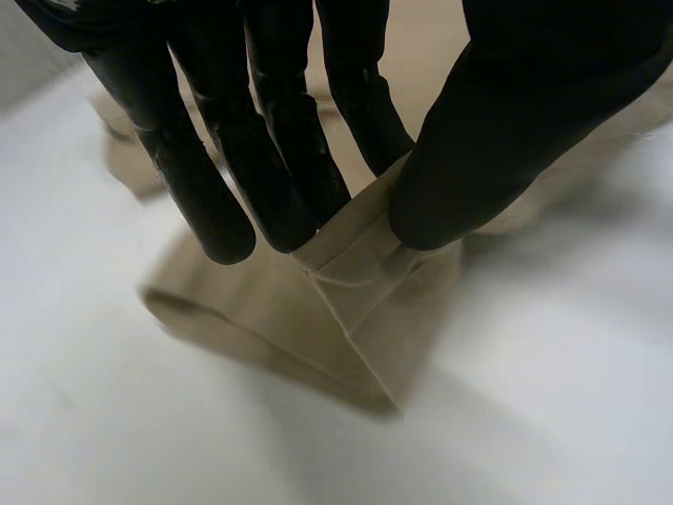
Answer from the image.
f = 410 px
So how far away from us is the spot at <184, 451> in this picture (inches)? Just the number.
10.0
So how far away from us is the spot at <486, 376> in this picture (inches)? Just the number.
9.4
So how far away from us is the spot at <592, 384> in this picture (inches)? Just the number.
8.8
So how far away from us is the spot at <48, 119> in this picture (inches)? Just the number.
21.2
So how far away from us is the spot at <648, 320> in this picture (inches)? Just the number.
9.2
